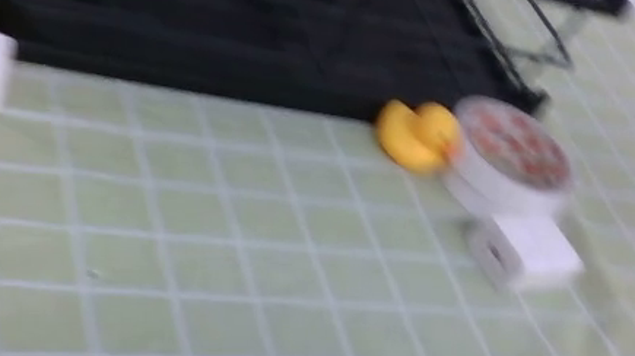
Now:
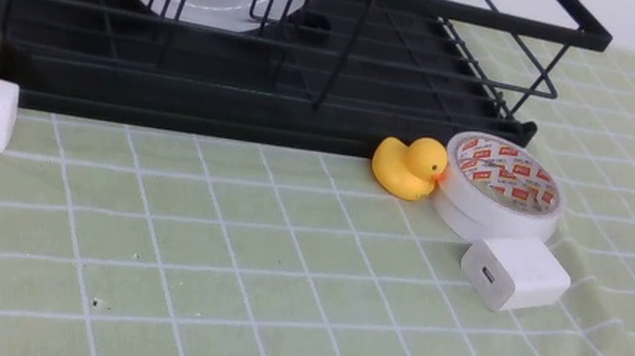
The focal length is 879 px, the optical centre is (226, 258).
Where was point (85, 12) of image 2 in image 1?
out of view
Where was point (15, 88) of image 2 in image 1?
[6, 39]
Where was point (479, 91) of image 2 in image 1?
[490, 57]
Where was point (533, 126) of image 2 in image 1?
[545, 96]
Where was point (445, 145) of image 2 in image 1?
[455, 113]
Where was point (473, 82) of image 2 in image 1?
[484, 47]
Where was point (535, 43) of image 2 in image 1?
[548, 5]
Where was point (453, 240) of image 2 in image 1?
[460, 214]
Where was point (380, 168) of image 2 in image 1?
[386, 136]
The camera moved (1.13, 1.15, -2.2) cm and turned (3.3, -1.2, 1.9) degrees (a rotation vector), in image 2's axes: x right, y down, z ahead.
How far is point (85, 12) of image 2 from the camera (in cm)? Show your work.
Same point in image 1: out of view, so can't triangulate
Depth by eye ≈ 62.6 cm
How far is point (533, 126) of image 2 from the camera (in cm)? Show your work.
Same point in image 1: (545, 96)
Lens distortion: small
With the camera's turn undone = (545, 96) rotated by (-3.3, 1.2, -1.9) degrees = (558, 136)
Shift in x = 558 − 533 = 25 px
Pixels from centre = 558 − 226 = 332 px
Depth = (focal length × move right − pixels from centre × move ahead) / shift = (879 × 1.13 − 332 × (-2.2)) / 25 = (993.27 − (-730.4)) / 25 = 1723.67 / 25 = 68.9 cm
